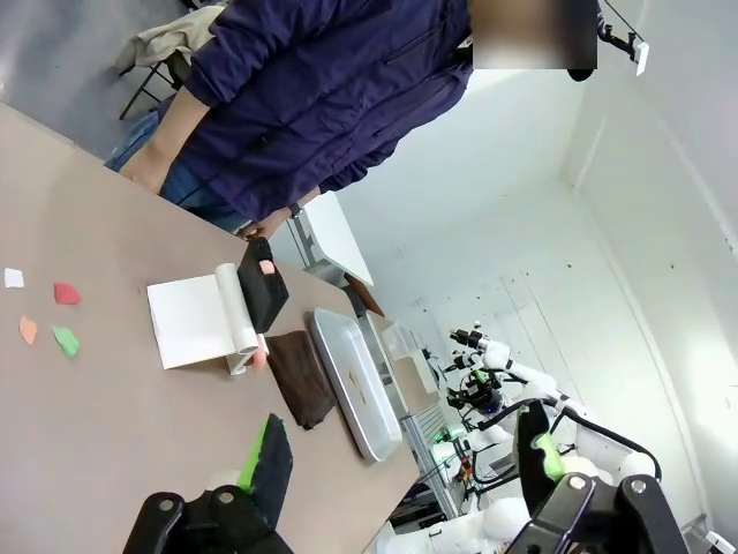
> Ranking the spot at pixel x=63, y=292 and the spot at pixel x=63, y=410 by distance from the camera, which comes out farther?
Farther: the spot at pixel x=63, y=292
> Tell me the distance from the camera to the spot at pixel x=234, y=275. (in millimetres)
The camera is 481 mm from the spot at pixel x=234, y=275.
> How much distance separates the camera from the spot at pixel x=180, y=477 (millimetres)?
The depth is 382 mm.
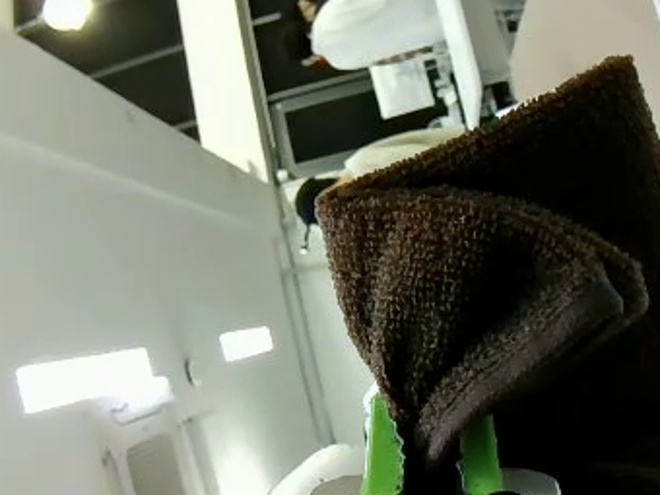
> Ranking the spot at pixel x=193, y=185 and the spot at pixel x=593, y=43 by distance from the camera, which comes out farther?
Farther: the spot at pixel x=193, y=185
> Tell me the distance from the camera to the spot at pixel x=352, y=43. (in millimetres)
The camera is 3596 mm from the spot at pixel x=352, y=43.
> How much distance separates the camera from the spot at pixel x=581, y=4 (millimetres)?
The depth is 603 mm.
